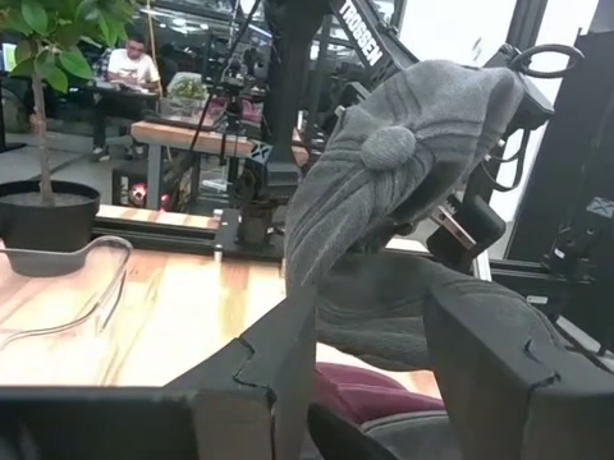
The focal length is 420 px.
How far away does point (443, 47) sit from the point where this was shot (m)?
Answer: 4.134 metres
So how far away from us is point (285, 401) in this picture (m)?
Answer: 0.068 metres
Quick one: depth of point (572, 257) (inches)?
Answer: 29.5 inches
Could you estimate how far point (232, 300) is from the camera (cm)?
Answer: 55.4 centimetres
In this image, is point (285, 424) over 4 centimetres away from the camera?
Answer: yes
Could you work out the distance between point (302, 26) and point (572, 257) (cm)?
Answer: 63.7 centimetres
